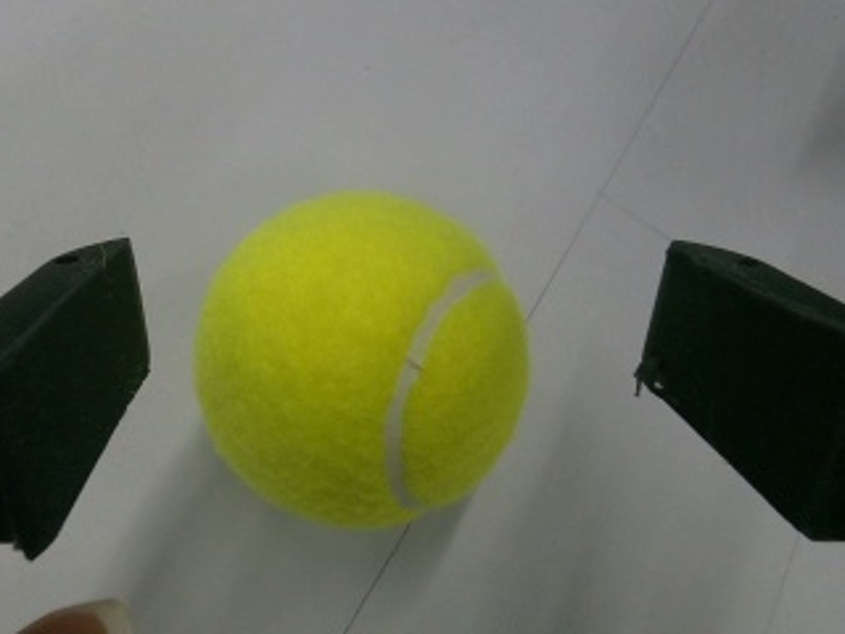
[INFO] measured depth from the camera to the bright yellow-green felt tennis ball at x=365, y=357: 8.6cm
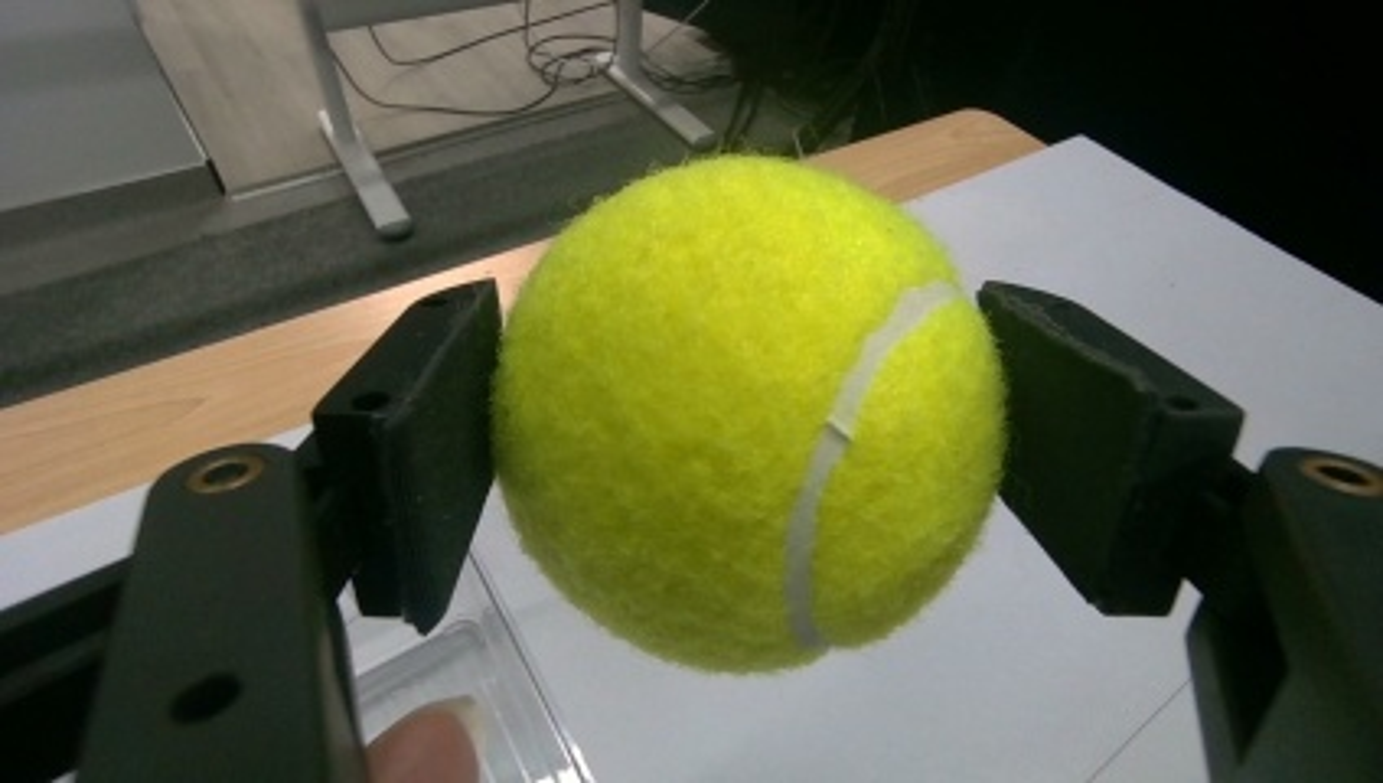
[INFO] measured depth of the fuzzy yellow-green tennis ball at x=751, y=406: 7.7cm
